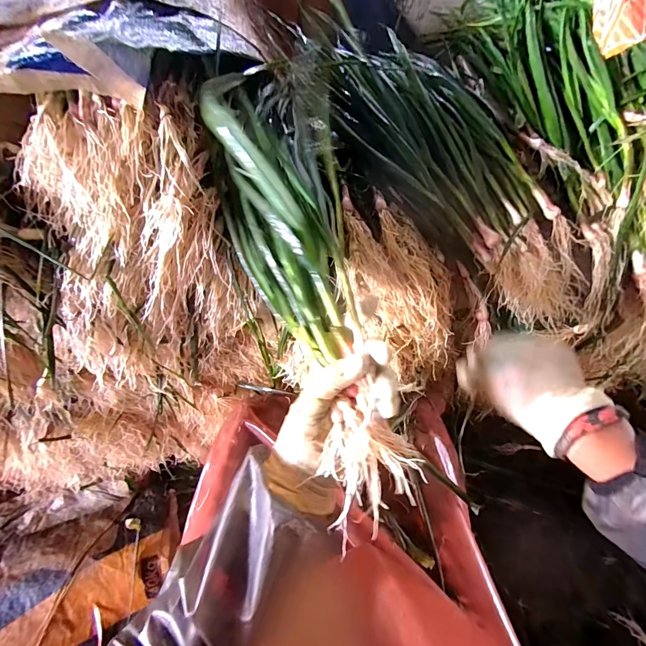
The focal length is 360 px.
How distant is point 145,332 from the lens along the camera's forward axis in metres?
0.41

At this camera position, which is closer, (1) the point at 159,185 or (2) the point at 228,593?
(2) the point at 228,593

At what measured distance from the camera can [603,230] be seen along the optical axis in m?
0.41

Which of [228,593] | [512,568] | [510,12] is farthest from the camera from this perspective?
[512,568]

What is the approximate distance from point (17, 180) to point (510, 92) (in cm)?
62.5

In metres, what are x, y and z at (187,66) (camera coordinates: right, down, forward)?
(-0.144, -0.273, 0.384)

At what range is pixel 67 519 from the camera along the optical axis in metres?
0.78

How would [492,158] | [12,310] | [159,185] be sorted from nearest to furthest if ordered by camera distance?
1. [159,185]
2. [12,310]
3. [492,158]

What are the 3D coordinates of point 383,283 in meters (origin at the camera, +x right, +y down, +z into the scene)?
(0.066, -0.043, 0.390)

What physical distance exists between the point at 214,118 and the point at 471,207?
0.961ft

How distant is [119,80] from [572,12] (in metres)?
0.56

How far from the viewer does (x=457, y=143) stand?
435 mm

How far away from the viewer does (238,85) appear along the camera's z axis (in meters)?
0.37

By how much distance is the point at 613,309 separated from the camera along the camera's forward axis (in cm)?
43.9

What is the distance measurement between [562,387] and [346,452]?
18.0 centimetres

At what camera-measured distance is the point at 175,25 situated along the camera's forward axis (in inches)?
13.44

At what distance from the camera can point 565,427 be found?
0.27m

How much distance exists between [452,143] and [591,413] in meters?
0.33

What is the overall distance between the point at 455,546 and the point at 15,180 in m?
0.61

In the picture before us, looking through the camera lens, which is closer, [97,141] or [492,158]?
[97,141]

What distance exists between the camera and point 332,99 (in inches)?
18.52

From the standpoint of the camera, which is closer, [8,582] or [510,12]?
[510,12]

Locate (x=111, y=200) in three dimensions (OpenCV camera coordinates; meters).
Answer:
(-0.193, -0.112, 0.328)
